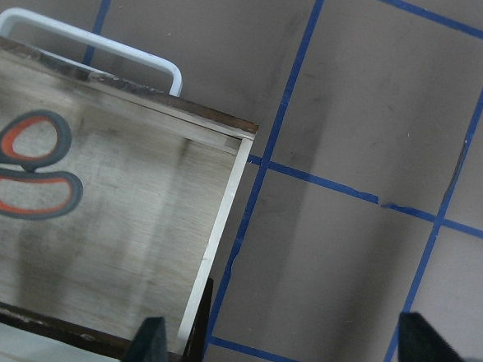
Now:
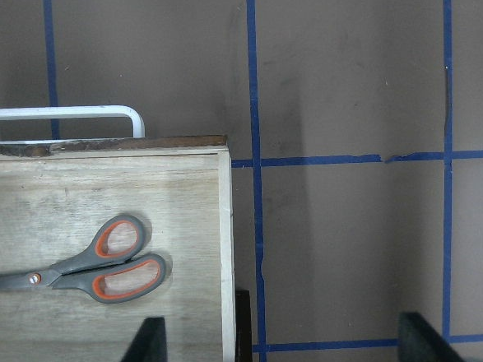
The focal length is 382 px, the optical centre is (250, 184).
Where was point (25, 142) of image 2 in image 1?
[65, 60]
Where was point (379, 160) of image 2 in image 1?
[376, 202]
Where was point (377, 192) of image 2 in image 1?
[363, 231]
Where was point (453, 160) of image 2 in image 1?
[442, 227]
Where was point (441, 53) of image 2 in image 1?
[466, 126]
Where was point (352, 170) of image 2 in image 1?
[349, 202]
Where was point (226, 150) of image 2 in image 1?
[252, 139]
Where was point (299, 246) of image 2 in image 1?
[274, 254]
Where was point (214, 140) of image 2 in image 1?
[245, 125]
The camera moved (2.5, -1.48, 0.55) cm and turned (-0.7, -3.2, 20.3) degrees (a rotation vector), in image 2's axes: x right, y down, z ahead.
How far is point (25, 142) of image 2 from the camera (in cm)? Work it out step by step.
In image 1: (65, 60)
Lens distortion: small
With the camera's turn undone = (65, 60) rotated by (0.7, 3.2, -20.3) degrees = (59, 125)
Parallax in x = 59 - 25 = 34 px
Pixels from centre = 59 - 250 = -191 px
Depth = (focal length × move right - pixels from centre × move ahead) / parallax = (382 × 2.5 - (-191) × 0.55) / 34 = (955 - (-105.05)) / 34 = 1060.05 / 34 = 31.2 cm
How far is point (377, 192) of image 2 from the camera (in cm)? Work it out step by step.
In image 1: (363, 231)
Lens distortion: small
With the camera's turn undone = (363, 231) rotated by (0.7, 3.2, -20.3) degrees = (395, 181)
Parallax in x = 395 - 377 = 18 px
Pixels from centre = 395 - 250 = 145 px
Depth = (focal length × move right - pixels from centre × move ahead) / parallax = (382 × 2.5 - 145 × 0.55) / 18 = (955 - 79.75) / 18 = 875.25 / 18 = 48.6 cm
